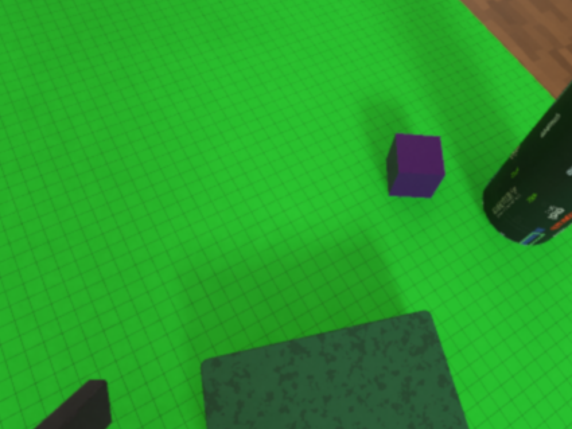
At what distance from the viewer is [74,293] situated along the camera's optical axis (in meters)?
0.243

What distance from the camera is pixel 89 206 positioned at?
10.47 inches

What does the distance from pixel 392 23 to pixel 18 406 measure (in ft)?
1.128

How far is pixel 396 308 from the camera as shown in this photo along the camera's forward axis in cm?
23.7

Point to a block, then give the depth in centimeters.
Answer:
(415, 166), 24.7 centimeters

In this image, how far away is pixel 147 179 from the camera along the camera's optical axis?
0.274 metres

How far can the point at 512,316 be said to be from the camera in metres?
0.235

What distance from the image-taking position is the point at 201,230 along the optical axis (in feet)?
0.850

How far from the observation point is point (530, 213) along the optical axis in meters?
0.223

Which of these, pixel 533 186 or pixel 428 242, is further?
pixel 428 242

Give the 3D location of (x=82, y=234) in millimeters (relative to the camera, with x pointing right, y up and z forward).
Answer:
(-112, -12, 258)

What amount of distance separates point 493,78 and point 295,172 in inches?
6.95

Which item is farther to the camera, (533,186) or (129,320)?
(129,320)

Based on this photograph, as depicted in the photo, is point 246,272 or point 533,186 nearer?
point 533,186

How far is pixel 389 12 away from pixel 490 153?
0.148 meters

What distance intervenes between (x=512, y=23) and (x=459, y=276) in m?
1.730

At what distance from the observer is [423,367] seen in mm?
191

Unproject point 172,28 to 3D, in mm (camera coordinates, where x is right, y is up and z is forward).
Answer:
(-81, 135, 332)

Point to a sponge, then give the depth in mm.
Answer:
(330, 425), 181 mm
